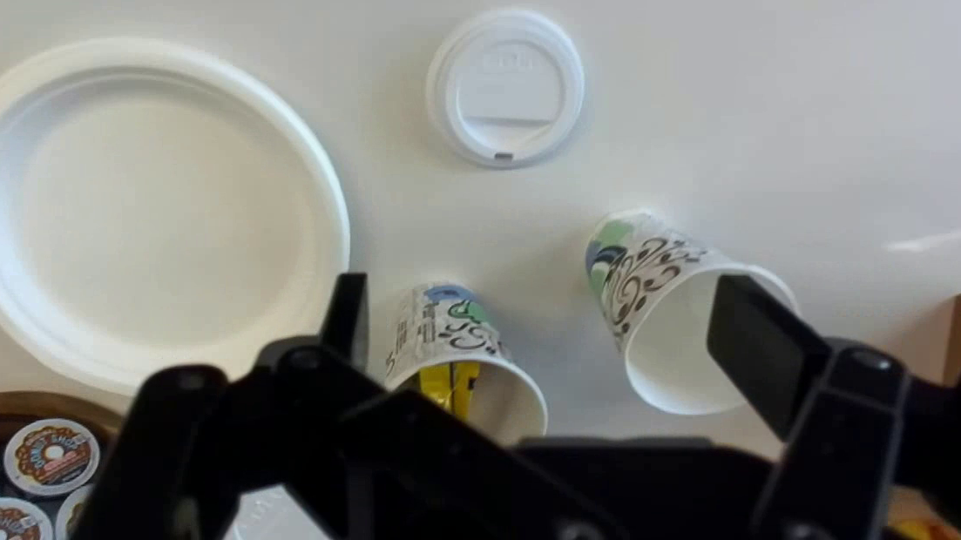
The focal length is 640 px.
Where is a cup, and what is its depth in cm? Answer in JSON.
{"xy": [655, 271], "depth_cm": 32.2}
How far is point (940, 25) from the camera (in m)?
0.377
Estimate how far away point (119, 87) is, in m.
0.350
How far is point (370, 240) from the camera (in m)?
0.402
